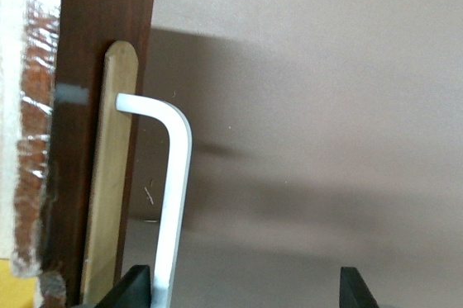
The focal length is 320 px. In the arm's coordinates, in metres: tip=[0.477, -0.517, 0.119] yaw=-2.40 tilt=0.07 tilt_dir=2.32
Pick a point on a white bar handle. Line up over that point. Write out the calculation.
White bar handle: at (159, 110)
Where the gripper would land: (255, 199)
Error right in the picture ≈ -0.032 m
Error up in the picture ≈ 0.085 m
Picture right, in the arm's axes = (cos(yaw), sin(yaw)) = (cos(-2.40), sin(-2.40)) = (-0.737, -0.675)
Picture up, in the arm's axes = (-sin(yaw), cos(yaw)) = (0.675, -0.737)
Move = error right × picture right + error up × picture up = -0.032 × (-0.737, -0.675) + 0.085 × (0.675, -0.737) = (0.081, -0.041) m
Target = tip + move = (0.477, -0.517) + (0.081, -0.041) = (0.558, -0.558) m
Distance to move = √(0.081² + (-0.041)²) = 0.091 m
Lined up to begin with (within 0.02 m)? 0.091 ≥ 0.02, so no
